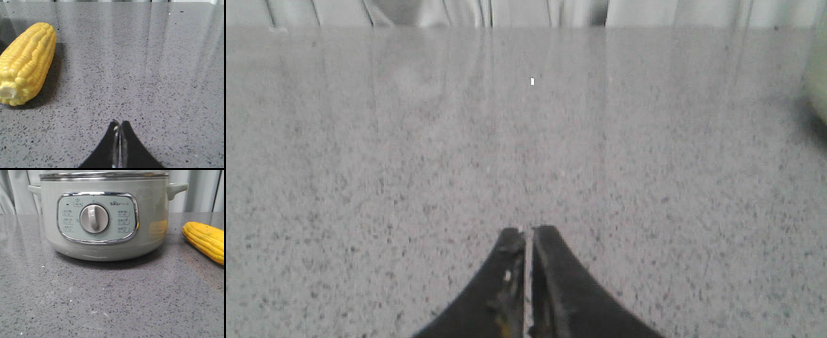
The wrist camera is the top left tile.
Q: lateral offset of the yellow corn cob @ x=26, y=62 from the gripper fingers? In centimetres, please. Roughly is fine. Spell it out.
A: Left by nine centimetres.
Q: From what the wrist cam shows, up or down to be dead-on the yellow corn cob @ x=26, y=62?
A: Up.
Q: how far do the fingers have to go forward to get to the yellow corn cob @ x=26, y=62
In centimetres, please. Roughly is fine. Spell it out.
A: Eight centimetres.
